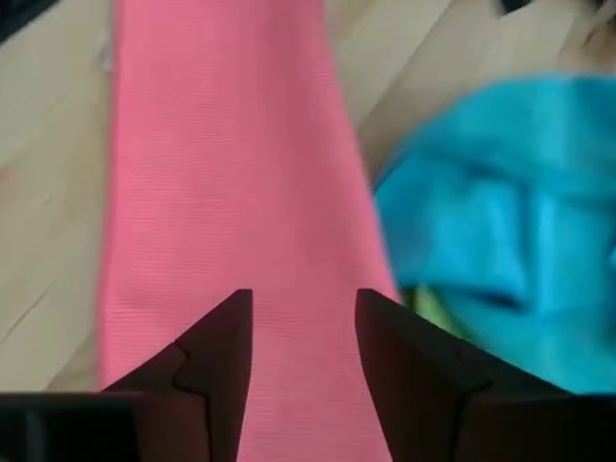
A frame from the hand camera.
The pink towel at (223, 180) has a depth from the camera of 8.7 inches.
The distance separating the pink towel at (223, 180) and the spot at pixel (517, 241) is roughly 6.6 inches.
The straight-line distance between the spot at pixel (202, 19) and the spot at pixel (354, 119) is 4.5 inches.
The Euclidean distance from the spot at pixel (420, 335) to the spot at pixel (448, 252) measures 5.7 inches.
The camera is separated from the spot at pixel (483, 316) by 7.9 inches.
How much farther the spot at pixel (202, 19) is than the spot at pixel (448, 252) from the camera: 1.5 inches.
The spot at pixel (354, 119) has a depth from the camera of 10.6 inches.
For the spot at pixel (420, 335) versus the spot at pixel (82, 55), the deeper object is the spot at pixel (82, 55).
